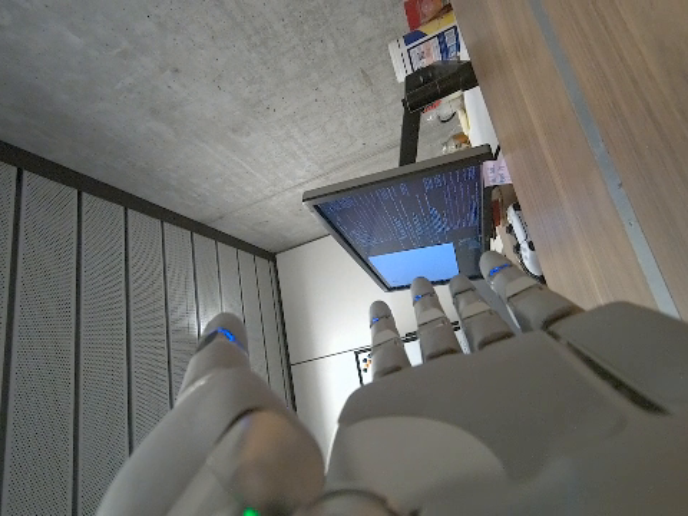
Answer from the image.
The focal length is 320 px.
Query: please estimate depth for the surface at 427,123
Report lengths in metres. A rough figure will do. Answer in JSON.
Result: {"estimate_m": 1.63}
Query: Please determine how far apart the surface at 427,123 and the surface at 538,248 are. Report lengths in metres. A rough figure will do. Answer in JSON.
Result: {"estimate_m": 1.35}
Query: How far does the surface at 306,264 lie from the point of view of this shot, in metres? A rough figure will do. Answer in JSON.
Result: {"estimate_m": 2.60}
